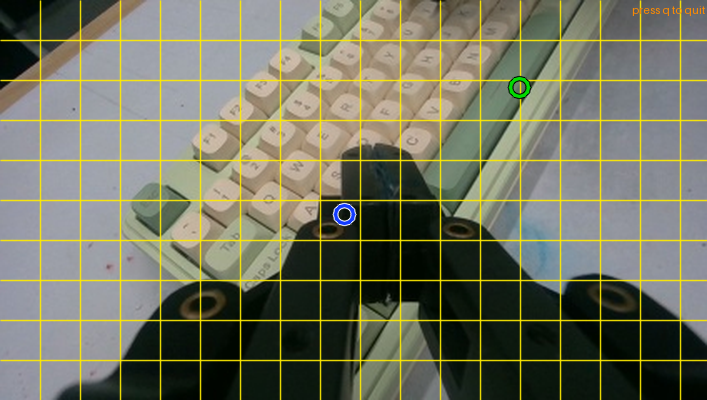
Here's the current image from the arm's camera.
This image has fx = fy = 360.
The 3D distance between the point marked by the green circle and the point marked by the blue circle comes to 11.5 cm.
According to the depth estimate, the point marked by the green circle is 15.6 cm from the camera.
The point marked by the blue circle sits 8.6 cm from the camera.
